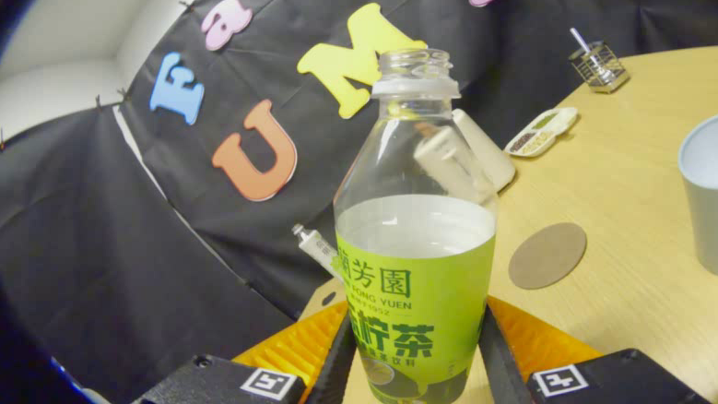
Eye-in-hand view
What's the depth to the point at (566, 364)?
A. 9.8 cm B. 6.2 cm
B.

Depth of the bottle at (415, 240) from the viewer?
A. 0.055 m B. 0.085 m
B.

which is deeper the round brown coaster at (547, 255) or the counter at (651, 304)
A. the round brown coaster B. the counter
A.

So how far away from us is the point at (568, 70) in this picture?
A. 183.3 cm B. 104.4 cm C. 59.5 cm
C.

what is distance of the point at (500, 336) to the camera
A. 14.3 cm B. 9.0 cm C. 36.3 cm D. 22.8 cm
B.

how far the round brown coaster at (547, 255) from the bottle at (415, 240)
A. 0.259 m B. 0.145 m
A.

